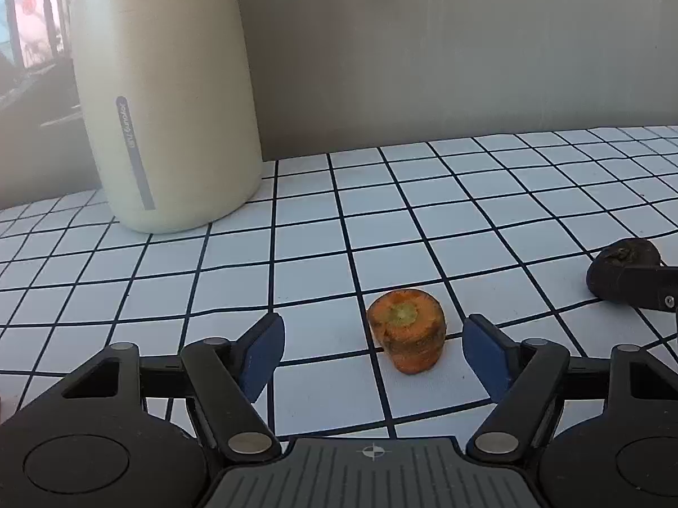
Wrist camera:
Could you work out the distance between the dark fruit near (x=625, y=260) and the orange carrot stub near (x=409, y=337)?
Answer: 121 millimetres
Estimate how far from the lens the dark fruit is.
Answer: 190 millimetres
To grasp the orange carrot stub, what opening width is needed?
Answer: 30 millimetres
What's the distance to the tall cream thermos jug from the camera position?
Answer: 219 millimetres
